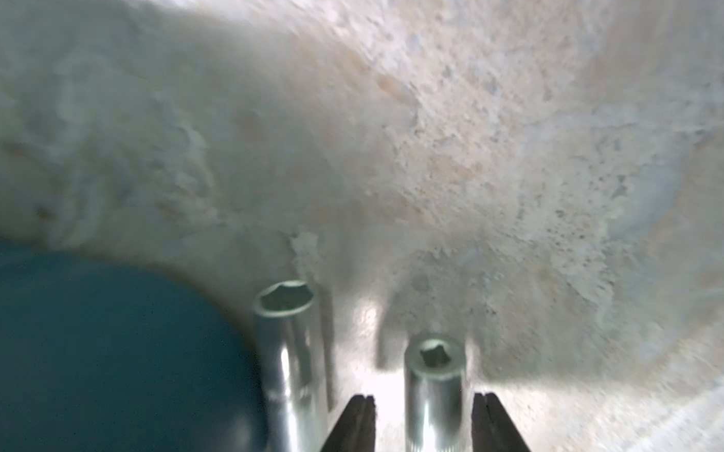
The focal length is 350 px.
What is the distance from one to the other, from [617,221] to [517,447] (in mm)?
54

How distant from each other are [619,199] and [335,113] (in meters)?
0.071

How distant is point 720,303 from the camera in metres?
0.076

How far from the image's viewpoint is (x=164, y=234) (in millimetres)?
105

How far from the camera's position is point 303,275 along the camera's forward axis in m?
0.099

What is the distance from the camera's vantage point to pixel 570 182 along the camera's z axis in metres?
0.076

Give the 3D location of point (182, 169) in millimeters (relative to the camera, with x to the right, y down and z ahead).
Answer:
(-45, -14, 97)

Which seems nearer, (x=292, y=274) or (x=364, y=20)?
(x=364, y=20)

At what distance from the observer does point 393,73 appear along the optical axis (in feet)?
0.254

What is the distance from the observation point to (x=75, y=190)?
0.106 m

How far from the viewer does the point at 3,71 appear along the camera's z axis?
9.9 cm

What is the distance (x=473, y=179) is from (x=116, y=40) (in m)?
0.089

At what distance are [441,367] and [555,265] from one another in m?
0.038

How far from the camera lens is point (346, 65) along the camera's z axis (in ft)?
0.260

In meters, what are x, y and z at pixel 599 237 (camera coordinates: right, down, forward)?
(0.059, 0.003, 0.078)

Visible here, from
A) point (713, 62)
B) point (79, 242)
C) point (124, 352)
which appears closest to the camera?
point (713, 62)

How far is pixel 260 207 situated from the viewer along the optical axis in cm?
9.5

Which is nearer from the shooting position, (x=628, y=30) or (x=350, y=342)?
(x=628, y=30)

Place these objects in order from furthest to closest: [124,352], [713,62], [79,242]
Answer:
1. [79,242]
2. [124,352]
3. [713,62]

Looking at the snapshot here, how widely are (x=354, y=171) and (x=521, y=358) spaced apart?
0.067m

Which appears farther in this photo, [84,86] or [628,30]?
[84,86]

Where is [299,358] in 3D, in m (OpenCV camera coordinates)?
(-0.015, 0.031, 0.092)

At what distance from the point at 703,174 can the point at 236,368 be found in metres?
0.125
